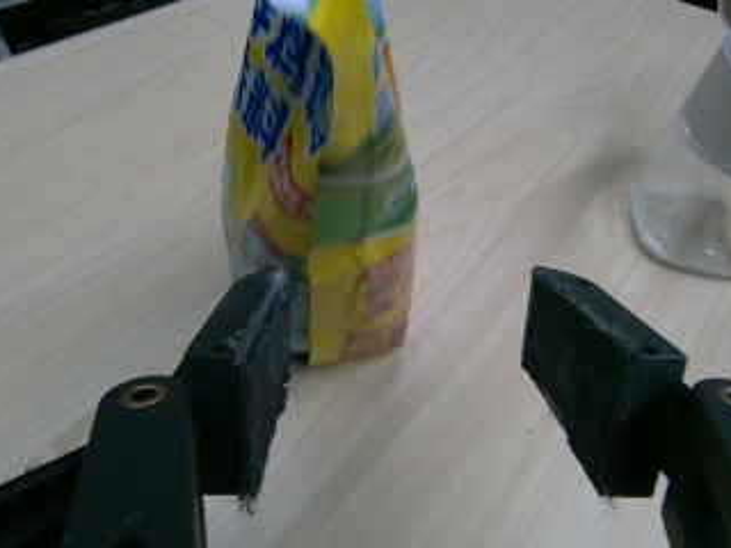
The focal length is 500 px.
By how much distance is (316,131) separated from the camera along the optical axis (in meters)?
0.118

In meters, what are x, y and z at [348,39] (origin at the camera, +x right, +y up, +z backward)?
(-0.004, 0.052, -0.109)

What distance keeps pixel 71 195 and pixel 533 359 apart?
28.6 centimetres

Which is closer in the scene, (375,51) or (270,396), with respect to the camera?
(270,396)

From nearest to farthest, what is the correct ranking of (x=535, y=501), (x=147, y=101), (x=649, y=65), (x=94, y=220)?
1. (x=535, y=501)
2. (x=94, y=220)
3. (x=147, y=101)
4. (x=649, y=65)

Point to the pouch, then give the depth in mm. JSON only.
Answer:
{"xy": [327, 170], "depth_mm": 124}

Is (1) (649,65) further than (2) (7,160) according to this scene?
Yes

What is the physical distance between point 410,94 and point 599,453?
344mm

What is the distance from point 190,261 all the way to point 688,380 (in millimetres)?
252

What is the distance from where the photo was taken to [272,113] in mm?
126

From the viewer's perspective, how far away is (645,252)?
28.4cm

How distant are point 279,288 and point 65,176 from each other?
0.270m

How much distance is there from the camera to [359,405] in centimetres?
21.5

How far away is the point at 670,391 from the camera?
0.071m

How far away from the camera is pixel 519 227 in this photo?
0.953 feet

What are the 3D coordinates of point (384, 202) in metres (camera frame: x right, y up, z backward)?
(0.005, 0.019, -0.134)

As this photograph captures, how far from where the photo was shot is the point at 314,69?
112 mm

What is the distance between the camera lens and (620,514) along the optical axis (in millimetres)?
192
